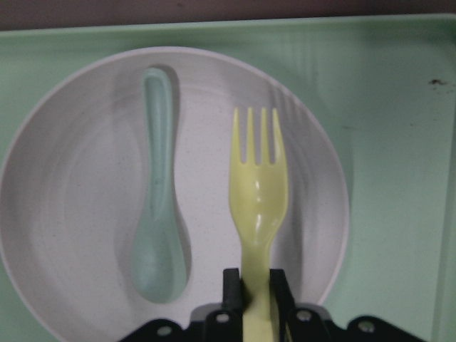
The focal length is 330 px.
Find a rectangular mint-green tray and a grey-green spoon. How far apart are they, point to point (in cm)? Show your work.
Rectangular mint-green tray: pixel (374, 78), depth ≈ 20.0 cm
Grey-green spoon: pixel (159, 270), depth ≈ 21.5 cm
Offset in the image plane ≈ 18.0 cm
Depth offset = 21.5 − 20.0 = 1.5 cm
Straight-line distance = √(offset in the image plane² + depth offset²) = √(18.0² + 1.5²) = 18.1 cm
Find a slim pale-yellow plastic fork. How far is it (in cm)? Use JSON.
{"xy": [258, 184], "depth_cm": 15.2}
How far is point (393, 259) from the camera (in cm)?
22.4
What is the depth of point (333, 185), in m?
0.20
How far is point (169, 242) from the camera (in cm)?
21.1
